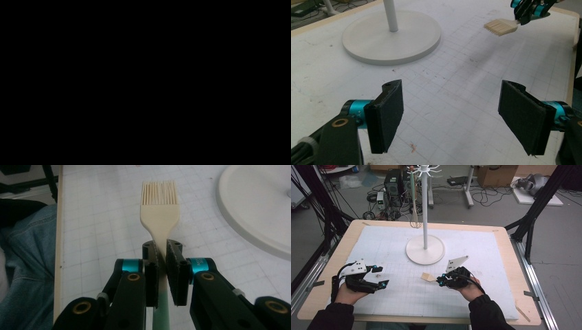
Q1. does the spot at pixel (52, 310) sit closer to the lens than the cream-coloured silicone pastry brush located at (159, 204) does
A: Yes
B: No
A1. B

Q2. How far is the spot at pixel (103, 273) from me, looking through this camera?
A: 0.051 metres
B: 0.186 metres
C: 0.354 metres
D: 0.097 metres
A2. B

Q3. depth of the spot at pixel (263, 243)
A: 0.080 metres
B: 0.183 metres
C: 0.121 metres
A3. B

